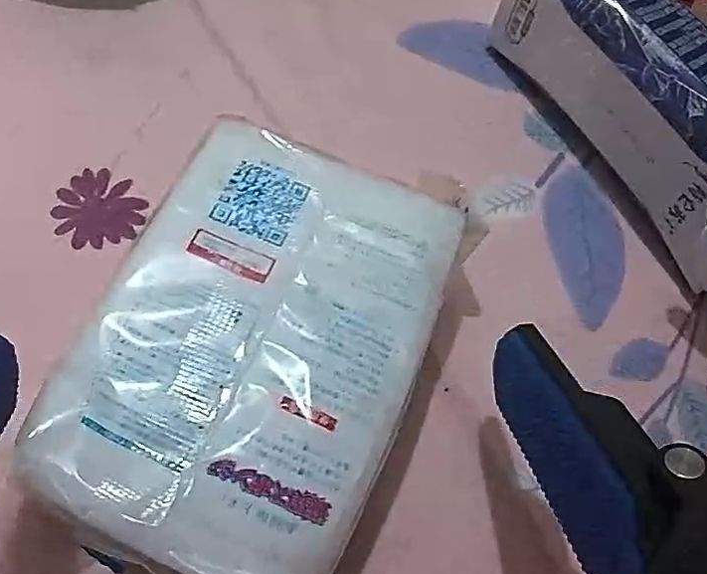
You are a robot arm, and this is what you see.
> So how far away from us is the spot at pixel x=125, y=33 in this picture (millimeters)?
185 mm.
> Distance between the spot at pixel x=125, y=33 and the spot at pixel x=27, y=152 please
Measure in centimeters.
6 cm.
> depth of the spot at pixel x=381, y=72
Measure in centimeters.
19 cm.
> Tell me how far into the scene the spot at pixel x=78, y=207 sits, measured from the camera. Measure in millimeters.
154 mm.
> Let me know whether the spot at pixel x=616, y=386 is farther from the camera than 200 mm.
No.
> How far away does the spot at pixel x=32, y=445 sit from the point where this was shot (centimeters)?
10 cm.
